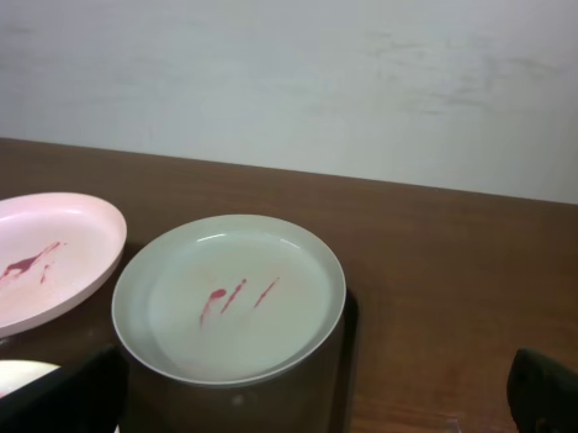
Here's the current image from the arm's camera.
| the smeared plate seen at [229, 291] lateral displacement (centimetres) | left 7.7 |
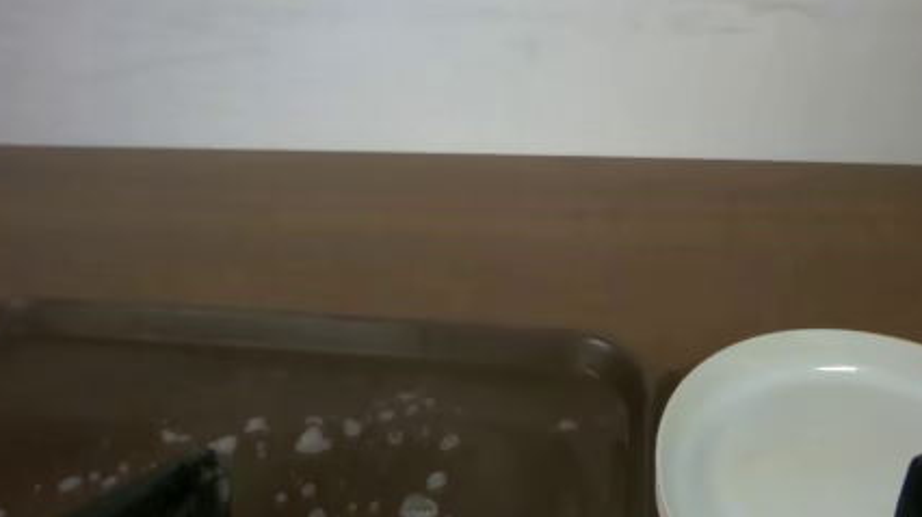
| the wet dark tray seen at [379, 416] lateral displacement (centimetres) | left 9.0 |
